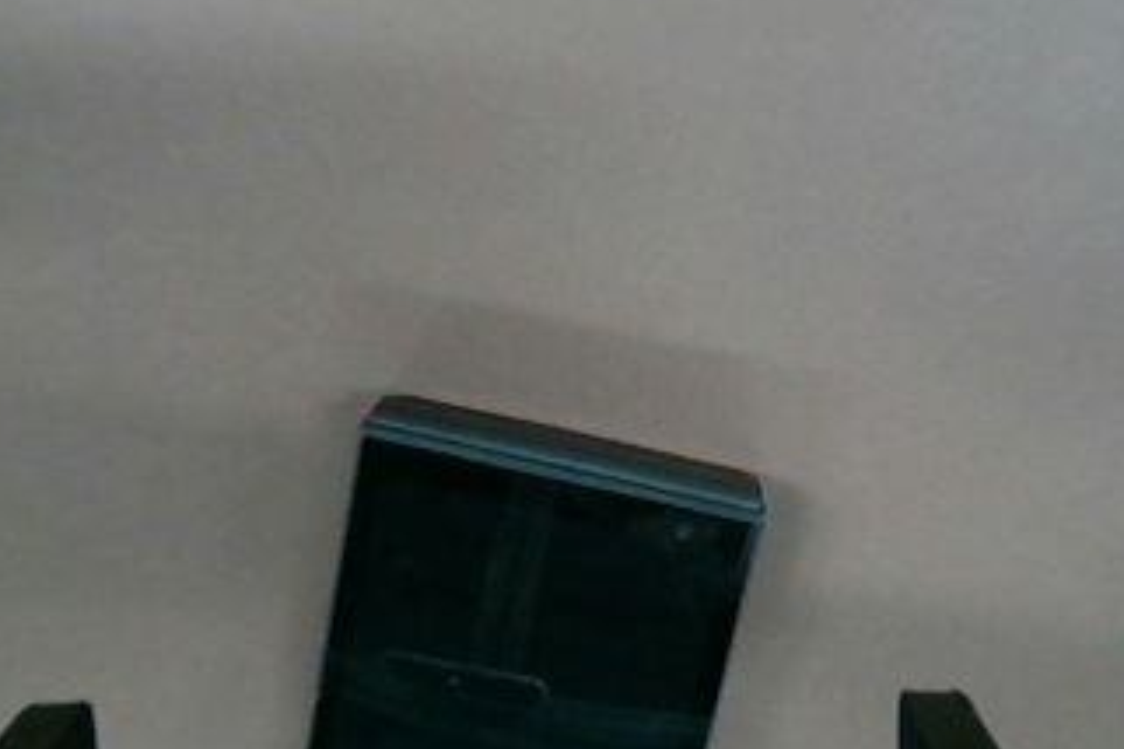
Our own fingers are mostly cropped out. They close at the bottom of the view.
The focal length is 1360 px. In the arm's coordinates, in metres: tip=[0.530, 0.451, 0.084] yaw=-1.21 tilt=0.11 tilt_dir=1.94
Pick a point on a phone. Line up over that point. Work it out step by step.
Phone: pixel (533, 649)
Where the gripper would land: (569, 528)
Error right in the image: about -0.007 m
Error up in the image: about -0.023 m
Image right, in the arm's axes = (cos(yaw), sin(yaw)) = (cos(-1.21), sin(-1.21)) = (0.353, -0.936)
Image up, in the arm's axes = (-sin(yaw), cos(yaw)) = (0.936, 0.353)
Move = error right * image right + error up * image up = -0.007 * (0.353, -0.936) + (-0.023) * (0.936, 0.353) = (-0.024, -0.002) m
Goal = tip + move = (0.530, 0.451) + (-0.024, -0.002) = (0.506, 0.449) m
Distance to move = sqrt((-0.024)^2 + (-0.002)^2) = 0.024 m
Lined up before moving (within 0.02 m)? 0.024 >= 0.02, so no
